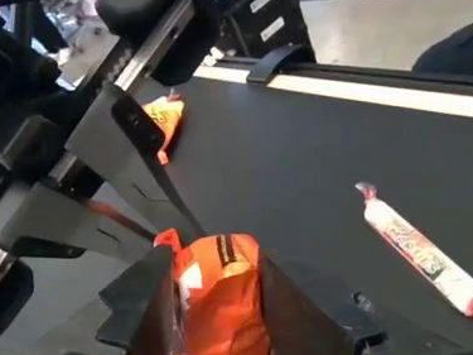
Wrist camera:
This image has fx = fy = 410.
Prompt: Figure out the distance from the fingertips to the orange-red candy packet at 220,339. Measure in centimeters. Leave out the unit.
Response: 1.8

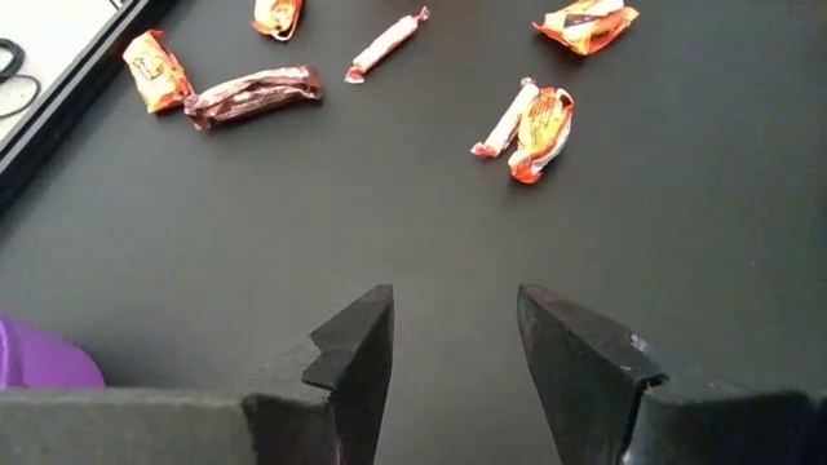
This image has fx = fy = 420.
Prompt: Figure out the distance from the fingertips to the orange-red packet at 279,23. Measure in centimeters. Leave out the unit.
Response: 32.8

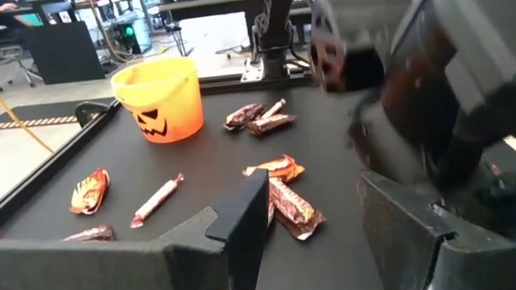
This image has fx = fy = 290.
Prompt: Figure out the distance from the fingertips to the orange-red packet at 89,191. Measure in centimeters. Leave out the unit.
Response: 39.6

